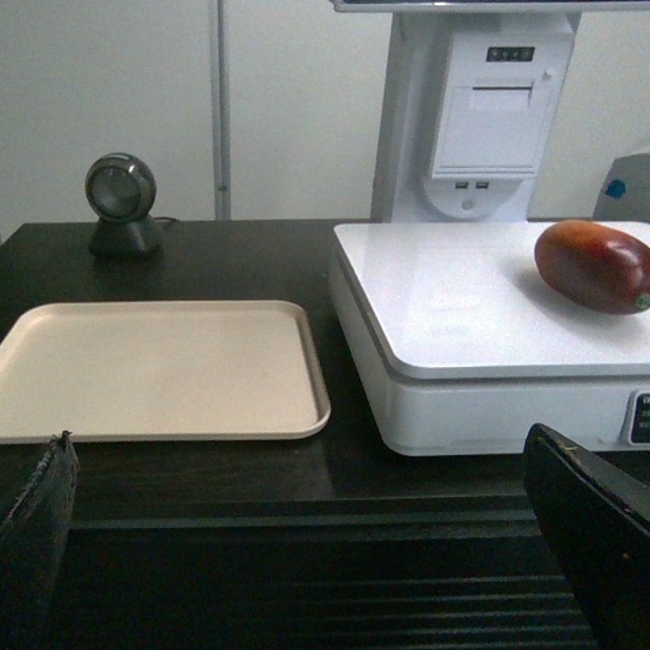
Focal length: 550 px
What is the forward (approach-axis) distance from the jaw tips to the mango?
about 11.0 inches

